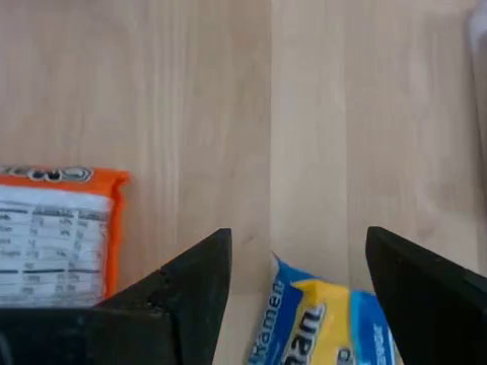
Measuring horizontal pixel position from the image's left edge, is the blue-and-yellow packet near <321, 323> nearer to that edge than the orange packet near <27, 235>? no
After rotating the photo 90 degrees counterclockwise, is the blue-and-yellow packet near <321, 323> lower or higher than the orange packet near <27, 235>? higher
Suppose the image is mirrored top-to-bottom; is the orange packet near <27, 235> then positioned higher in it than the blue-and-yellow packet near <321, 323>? no
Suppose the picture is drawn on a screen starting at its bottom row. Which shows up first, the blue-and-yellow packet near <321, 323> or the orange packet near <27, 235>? the blue-and-yellow packet
